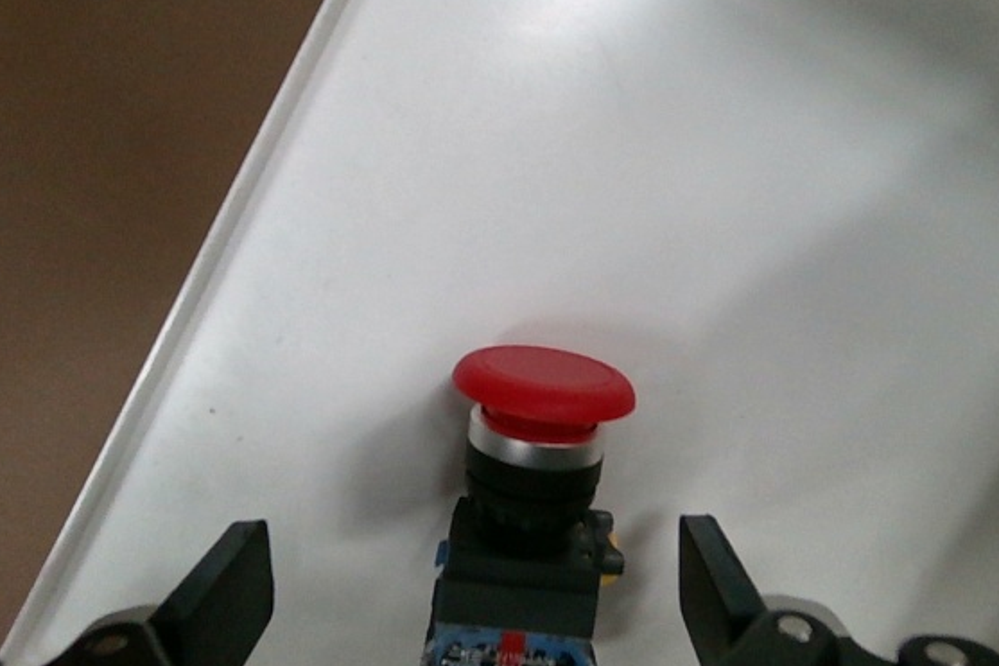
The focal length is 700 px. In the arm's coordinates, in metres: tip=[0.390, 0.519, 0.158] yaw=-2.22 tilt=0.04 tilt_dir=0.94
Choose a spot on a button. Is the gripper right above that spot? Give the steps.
Button: pixel (542, 385)
Where the gripper would land: (474, 530)
Offset right in the picture ≈ 0.017 m
Offset up in the picture ≈ 0.039 m
Picture right, in the arm's axes = (cos(yaw), sin(yaw)) = (cos(-2.22), sin(-2.22)) = (-0.605, -0.797)
Picture up, in the arm's axes = (-sin(yaw), cos(yaw)) = (0.797, -0.605)
Move = offset right × picture right + offset up × picture up = 0.017 × (-0.605, -0.797) + 0.039 × (0.797, -0.605) = (0.021, -0.037) m
Goal = tip + move = (0.390, 0.519) + (0.021, -0.037) = (0.411, 0.482) m
Distance to move = √(0.021² + (-0.037)²) = 0.043 m
Lined up (within 0.02 m)? 0.043 ≥ 0.02, so no
